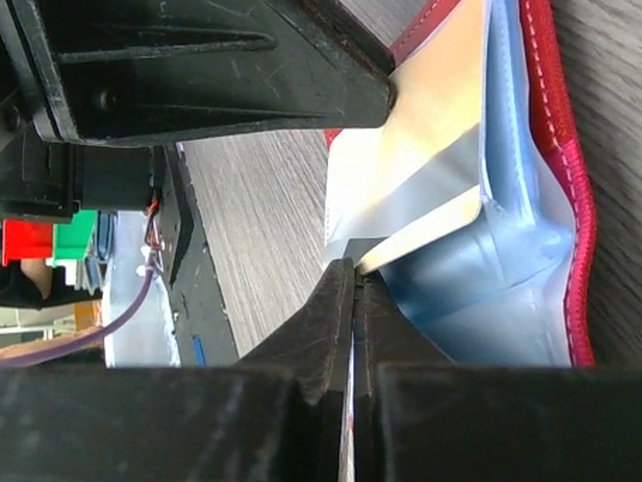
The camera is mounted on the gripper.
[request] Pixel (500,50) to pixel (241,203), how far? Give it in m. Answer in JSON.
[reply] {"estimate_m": 0.208}
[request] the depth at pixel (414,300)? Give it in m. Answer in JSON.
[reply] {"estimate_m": 0.121}
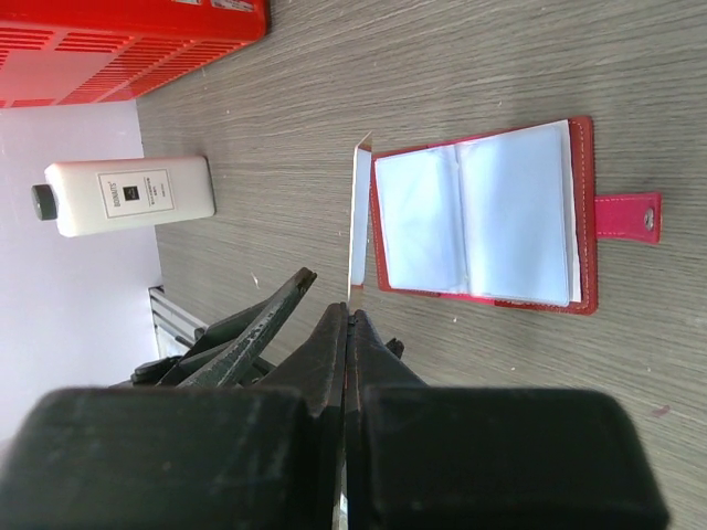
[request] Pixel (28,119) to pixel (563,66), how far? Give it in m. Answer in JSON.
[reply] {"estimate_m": 0.713}
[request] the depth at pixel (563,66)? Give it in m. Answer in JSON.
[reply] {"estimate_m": 0.216}
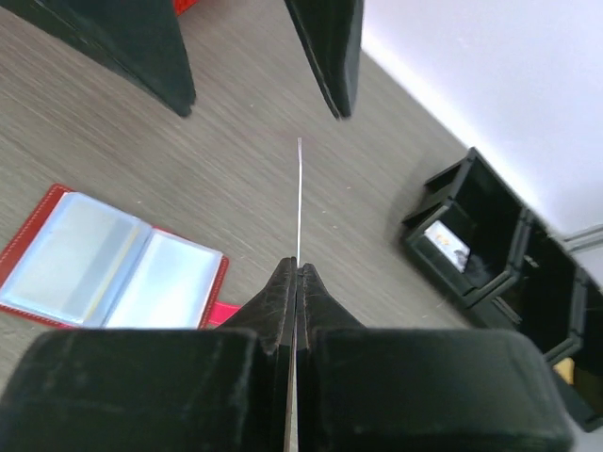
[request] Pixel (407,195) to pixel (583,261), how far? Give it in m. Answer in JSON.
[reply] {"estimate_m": 0.431}
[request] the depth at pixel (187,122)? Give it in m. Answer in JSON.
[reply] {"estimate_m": 0.384}
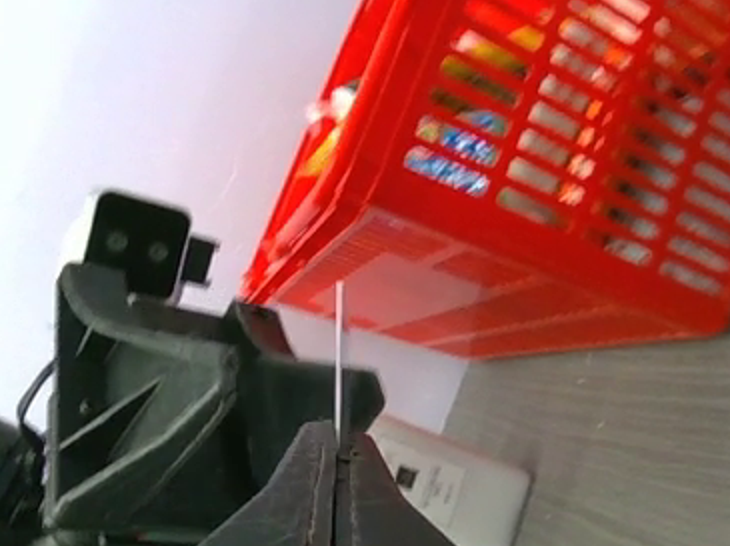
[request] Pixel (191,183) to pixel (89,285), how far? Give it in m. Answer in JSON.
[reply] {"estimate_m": 0.557}
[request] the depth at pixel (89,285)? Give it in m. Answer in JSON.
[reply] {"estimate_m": 0.272}
